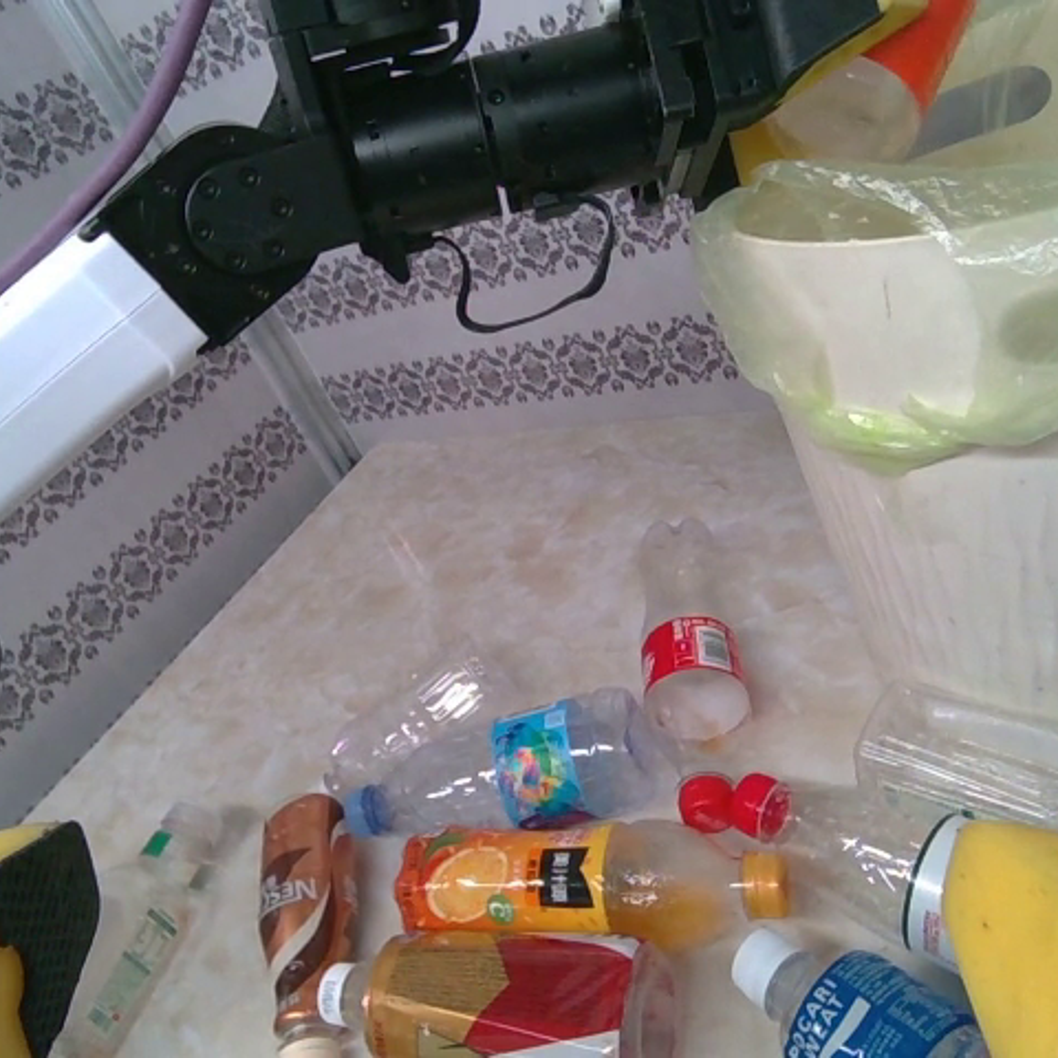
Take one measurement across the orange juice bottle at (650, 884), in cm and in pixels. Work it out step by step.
Actual size ~ 20.0 cm
Opposite edges: (403, 866), (787, 895)
Size in pixels = sqrt((787 - 403)**2 + (895 - 866)**2) = 385 px
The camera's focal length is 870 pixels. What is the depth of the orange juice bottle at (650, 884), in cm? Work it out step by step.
Distance = focal length * actual size / size in pixels = 870 * 20.0 / 385 = 45.2 cm
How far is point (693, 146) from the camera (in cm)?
29.6
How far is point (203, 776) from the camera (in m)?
0.711
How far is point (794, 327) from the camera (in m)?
0.331
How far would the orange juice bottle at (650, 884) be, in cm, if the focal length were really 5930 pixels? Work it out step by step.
Distance = focal length * actual size / size in pixels = 5930 * 20.0 / 385 = 308.1 cm
